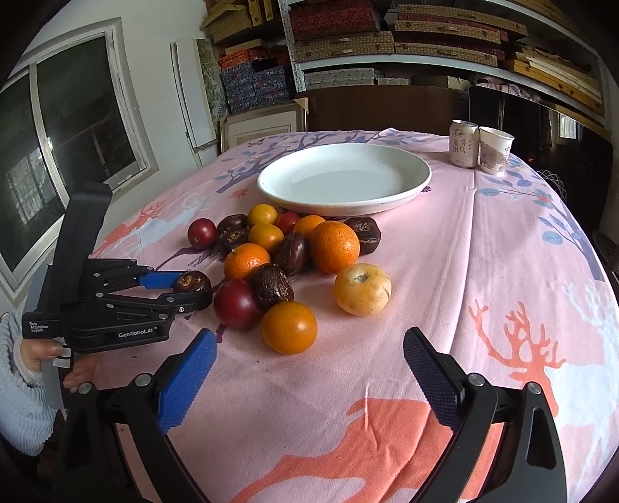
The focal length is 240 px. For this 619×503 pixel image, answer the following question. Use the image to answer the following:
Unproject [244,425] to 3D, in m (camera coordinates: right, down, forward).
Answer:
(-0.042, 0.101, 0.120)

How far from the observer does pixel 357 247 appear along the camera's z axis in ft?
0.643

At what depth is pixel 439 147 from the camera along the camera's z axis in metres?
0.452

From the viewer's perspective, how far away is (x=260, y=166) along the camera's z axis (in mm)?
488

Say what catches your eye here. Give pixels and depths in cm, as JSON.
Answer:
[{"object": "small orange", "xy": [289, 327], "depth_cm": 14.6}, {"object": "white plate", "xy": [344, 207], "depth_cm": 23.7}, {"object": "paper cup", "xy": [494, 150], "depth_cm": 29.5}]

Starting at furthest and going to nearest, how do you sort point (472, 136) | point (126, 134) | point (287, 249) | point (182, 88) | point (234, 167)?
point (182, 88)
point (126, 134)
point (234, 167)
point (472, 136)
point (287, 249)

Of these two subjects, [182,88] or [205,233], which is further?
[182,88]

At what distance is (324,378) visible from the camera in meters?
0.141

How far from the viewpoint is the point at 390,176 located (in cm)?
34.2

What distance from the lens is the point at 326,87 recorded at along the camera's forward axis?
3.460 feet

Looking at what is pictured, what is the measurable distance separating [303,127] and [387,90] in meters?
0.501

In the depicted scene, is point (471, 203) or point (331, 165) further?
point (331, 165)

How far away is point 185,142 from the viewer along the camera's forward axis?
4.013 feet

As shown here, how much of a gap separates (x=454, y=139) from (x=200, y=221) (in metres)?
0.456

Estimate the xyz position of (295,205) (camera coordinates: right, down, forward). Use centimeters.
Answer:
(-1.7, -6.4, 25.6)

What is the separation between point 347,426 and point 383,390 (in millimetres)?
31

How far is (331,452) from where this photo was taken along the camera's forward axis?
0.336 ft

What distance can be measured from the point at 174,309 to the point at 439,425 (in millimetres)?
204
